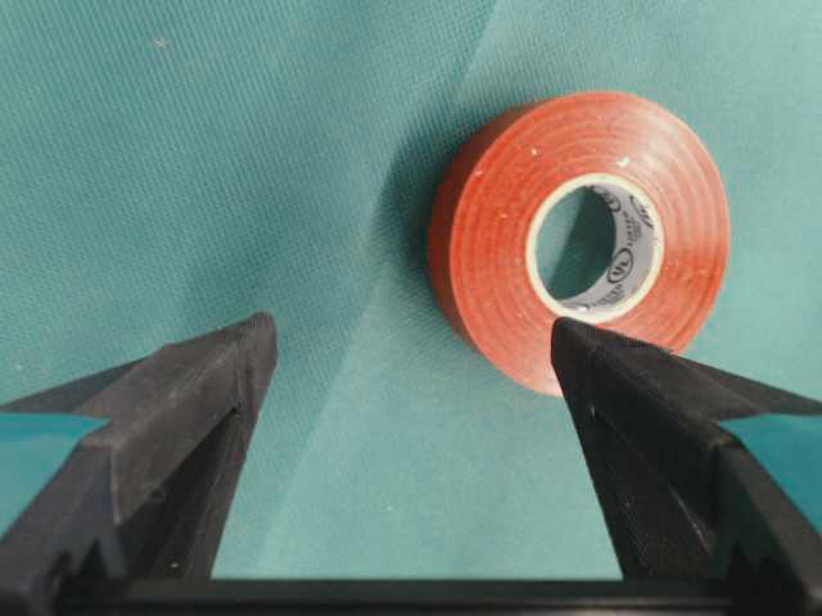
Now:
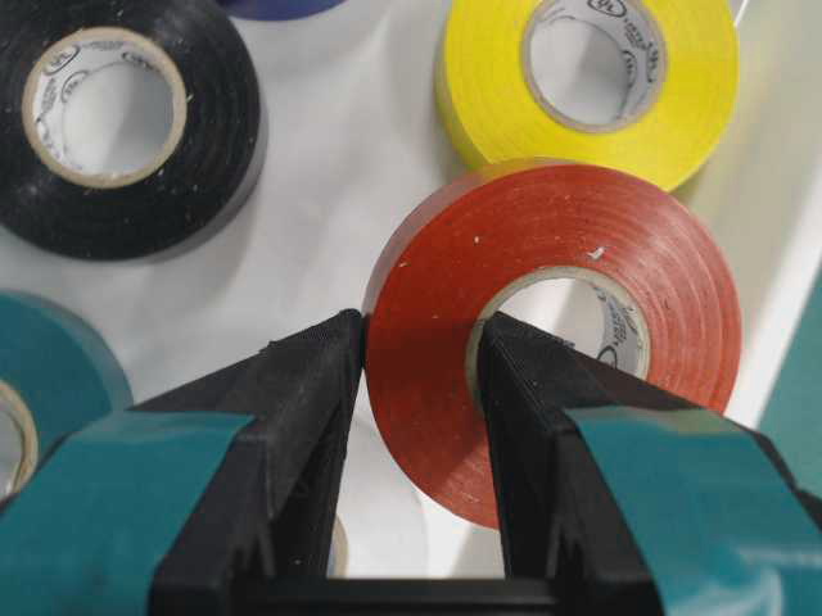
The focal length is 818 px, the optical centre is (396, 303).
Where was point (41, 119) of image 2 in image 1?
out of view
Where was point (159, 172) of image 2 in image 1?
out of view
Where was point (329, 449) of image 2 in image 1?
on the gripper
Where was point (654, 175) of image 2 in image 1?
out of view
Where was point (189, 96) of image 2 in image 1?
out of view
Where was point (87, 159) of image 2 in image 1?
out of view
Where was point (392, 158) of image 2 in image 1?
out of view
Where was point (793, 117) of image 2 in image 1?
out of view
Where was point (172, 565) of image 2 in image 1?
on the gripper
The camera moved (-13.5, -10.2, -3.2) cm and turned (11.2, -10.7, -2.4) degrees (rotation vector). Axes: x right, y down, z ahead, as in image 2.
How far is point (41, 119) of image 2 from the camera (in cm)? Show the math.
Same point in image 1: out of view, so can't triangulate
Depth by eye ≈ 18.8 cm
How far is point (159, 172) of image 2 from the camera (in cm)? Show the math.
Same point in image 1: out of view, so can't triangulate
Depth by eye ≈ 18.4 cm
